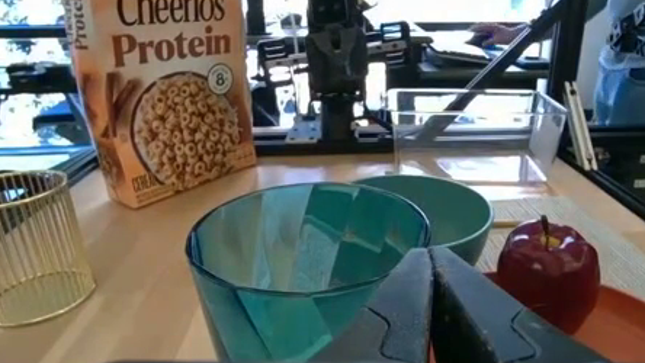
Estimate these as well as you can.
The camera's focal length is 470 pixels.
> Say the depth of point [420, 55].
I'd say 1113 mm.
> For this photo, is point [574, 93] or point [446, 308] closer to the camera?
Point [446, 308] is nearer.
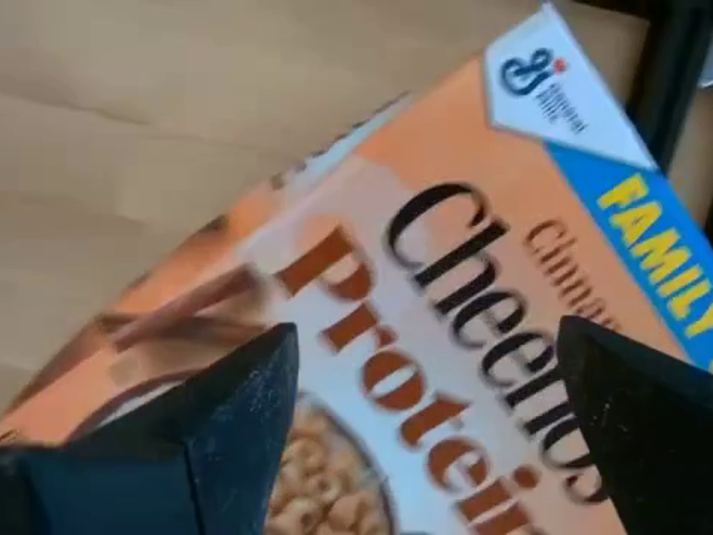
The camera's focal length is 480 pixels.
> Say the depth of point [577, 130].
I'd say 159 mm.
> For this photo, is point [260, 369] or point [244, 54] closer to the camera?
Point [260, 369] is nearer.
